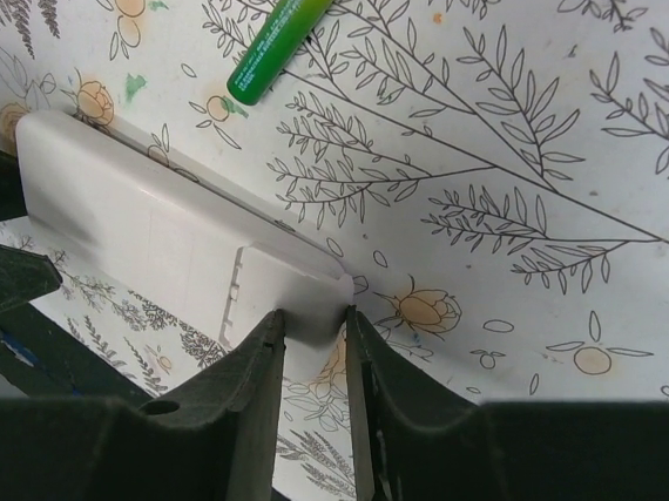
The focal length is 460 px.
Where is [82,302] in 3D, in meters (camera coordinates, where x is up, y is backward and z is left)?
(-0.027, -0.239, 0.134)

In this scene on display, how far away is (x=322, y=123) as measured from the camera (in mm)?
131

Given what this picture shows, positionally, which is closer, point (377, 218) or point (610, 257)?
point (610, 257)

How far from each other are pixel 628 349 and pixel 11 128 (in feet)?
0.806

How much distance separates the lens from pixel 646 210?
105 mm

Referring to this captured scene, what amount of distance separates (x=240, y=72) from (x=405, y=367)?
0.087 metres

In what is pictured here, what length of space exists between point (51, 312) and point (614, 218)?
0.921ft

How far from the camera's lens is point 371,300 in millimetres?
151

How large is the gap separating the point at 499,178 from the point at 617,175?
0.083ft

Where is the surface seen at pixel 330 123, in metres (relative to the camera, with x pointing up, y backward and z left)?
(0.035, -0.130, 0.001)

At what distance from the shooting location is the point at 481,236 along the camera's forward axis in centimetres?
12.5

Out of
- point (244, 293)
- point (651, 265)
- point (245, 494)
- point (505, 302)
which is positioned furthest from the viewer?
point (244, 293)

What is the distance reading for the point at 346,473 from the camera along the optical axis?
7.91 inches

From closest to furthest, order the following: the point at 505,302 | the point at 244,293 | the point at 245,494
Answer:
the point at 245,494
the point at 505,302
the point at 244,293

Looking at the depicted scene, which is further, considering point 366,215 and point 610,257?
point 366,215

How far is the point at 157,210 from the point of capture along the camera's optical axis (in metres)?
0.151

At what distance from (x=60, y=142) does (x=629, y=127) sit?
0.544 ft

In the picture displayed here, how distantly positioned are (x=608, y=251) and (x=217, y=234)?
0.108 meters

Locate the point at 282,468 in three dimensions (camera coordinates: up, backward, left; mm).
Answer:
(-108, -224, 26)

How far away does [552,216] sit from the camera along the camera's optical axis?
11.4 centimetres

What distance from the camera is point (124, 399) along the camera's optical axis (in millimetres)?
276

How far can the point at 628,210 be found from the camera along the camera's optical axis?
0.106m

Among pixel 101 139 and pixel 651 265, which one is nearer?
pixel 651 265
